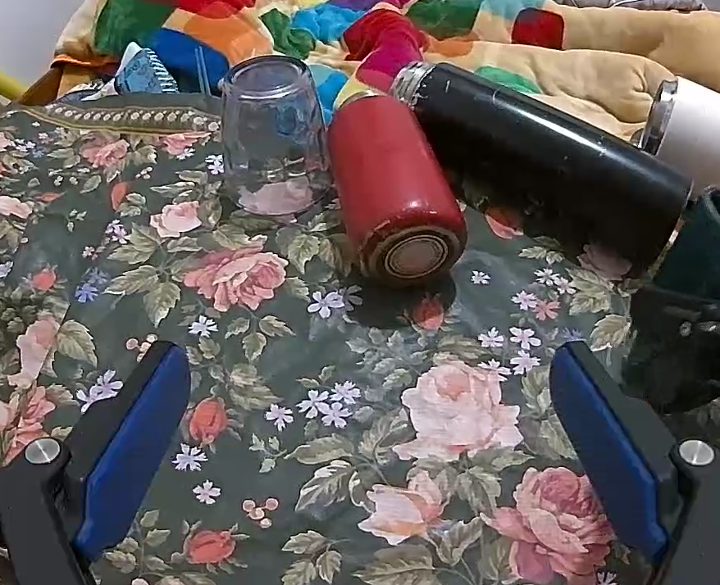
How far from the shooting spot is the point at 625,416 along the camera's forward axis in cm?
8.5

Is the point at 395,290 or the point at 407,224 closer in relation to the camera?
the point at 407,224

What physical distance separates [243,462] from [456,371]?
0.356ft

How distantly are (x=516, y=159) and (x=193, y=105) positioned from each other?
1.236 ft

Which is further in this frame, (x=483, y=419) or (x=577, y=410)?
(x=483, y=419)

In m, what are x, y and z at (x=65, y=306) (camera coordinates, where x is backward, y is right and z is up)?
(-0.294, -0.194, -0.016)

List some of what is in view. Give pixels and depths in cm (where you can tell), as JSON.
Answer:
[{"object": "clear glass", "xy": [273, 131]}, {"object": "red flask", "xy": [393, 184], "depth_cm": 24.3}, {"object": "floral tablecloth", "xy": [335, 422], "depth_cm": 22.7}, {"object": "black flask", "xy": [542, 156], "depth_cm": 27.2}]

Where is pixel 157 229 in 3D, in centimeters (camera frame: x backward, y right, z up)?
(-30.1, -12.9, 3.7)

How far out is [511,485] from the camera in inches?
8.09

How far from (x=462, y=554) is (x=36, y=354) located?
275 millimetres

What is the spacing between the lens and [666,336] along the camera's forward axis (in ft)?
0.531

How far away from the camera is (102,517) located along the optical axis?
6.9 cm

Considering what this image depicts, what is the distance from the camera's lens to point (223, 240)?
0.974 feet

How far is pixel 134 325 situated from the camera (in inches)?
10.07

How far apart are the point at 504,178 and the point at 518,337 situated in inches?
4.16

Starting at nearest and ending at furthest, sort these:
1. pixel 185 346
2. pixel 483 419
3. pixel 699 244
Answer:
1. pixel 699 244
2. pixel 483 419
3. pixel 185 346

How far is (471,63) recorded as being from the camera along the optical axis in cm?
61.8

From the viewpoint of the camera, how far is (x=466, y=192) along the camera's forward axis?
1.049 ft
